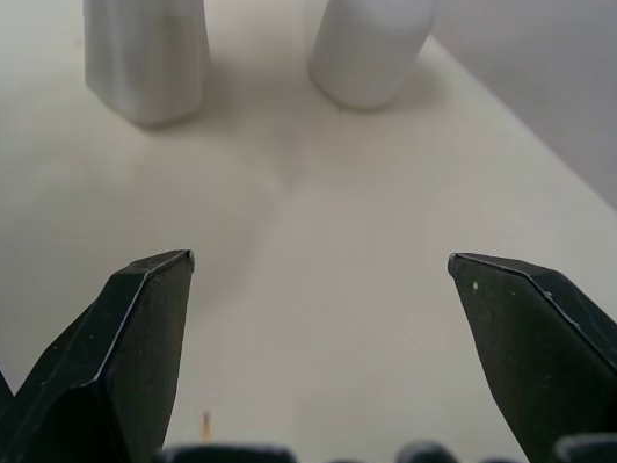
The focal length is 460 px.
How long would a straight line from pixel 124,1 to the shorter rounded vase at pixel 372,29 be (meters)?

roughly 0.15 m

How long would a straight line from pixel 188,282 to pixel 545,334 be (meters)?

roughly 0.07 m

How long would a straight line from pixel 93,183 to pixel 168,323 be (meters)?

roughly 0.23 m

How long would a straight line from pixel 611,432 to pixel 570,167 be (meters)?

roughly 0.42 m

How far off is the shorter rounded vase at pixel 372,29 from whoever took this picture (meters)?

roughly 0.29 m

